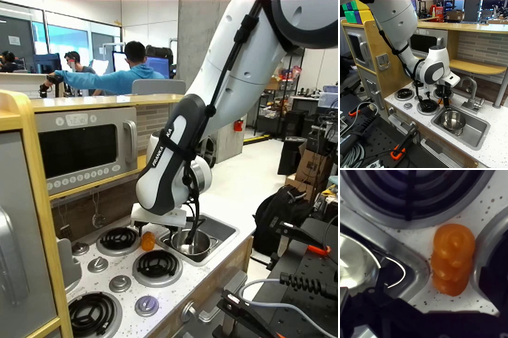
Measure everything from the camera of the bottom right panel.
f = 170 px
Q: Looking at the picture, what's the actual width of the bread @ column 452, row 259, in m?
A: About 0.037 m.
